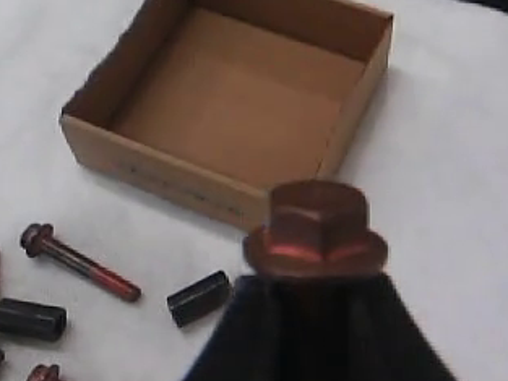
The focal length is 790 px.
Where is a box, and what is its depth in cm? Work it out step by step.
Pixel: (236, 88)
Edge pixels: (117, 40), (354, 138)
Size in the image = √((354 - 117)² + (138 - 40)²) = 256 px
Actual size ≈ 16.1 cm
Depth = focal length · actual size / size in the image = 790 · 16.1 / 256 = 49.7 cm
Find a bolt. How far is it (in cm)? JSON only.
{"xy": [317, 232], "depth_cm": 10.1}
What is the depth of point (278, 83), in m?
0.532
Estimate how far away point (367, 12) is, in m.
0.504
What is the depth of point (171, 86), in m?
0.529
